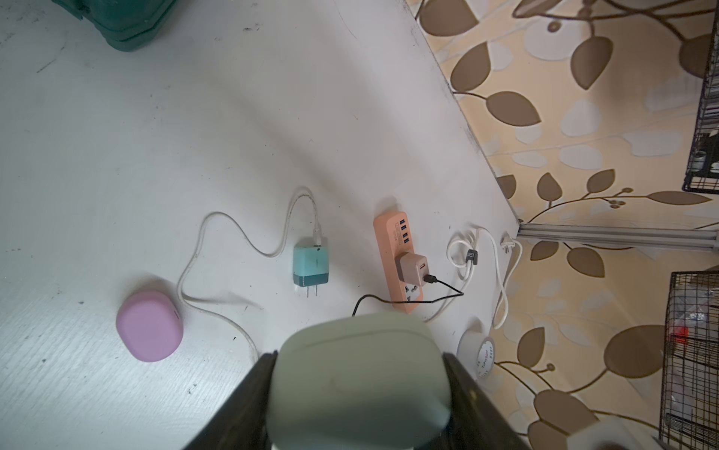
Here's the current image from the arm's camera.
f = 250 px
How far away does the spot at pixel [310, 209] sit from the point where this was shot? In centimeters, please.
33.4 centimeters
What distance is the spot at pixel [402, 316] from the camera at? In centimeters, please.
9.1 centimeters
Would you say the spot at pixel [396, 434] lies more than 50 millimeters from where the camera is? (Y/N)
Y
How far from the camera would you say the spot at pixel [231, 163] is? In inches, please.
10.8 inches
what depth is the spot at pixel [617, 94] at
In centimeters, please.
42.1 centimeters
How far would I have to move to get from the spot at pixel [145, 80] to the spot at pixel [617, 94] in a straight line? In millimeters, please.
664 millimeters
